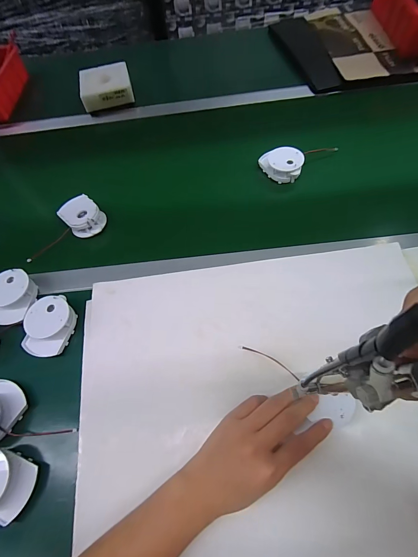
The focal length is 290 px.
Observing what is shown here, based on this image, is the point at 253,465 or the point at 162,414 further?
the point at 162,414

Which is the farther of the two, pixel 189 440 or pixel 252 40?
pixel 252 40

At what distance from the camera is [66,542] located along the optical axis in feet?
1.058

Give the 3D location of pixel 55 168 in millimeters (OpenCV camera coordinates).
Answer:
(-446, -320, 848)

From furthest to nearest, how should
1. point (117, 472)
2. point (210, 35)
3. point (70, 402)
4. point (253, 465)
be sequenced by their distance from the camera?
point (210, 35) > point (70, 402) > point (117, 472) > point (253, 465)

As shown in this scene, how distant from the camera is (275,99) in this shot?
2.352 feet

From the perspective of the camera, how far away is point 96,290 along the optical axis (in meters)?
0.455

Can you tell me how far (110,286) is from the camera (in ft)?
1.507

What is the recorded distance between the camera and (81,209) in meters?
0.524

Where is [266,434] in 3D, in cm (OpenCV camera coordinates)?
(5.8, 15.9, 29.7)

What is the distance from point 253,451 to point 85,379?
9.61 inches

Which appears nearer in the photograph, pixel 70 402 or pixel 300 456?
pixel 300 456

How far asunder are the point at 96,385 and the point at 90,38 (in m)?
2.045

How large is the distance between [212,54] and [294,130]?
1.521 metres

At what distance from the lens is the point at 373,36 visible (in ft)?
2.370

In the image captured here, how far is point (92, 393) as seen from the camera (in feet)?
1.293

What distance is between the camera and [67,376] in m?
0.400

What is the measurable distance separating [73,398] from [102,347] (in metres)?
0.073

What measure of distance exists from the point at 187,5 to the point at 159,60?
312mm

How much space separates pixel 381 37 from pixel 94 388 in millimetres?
993

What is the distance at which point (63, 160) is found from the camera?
2.774ft

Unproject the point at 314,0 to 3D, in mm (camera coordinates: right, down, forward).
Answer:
(595, -1569, 1646)

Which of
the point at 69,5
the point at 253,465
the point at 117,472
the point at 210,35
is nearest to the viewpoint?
the point at 253,465
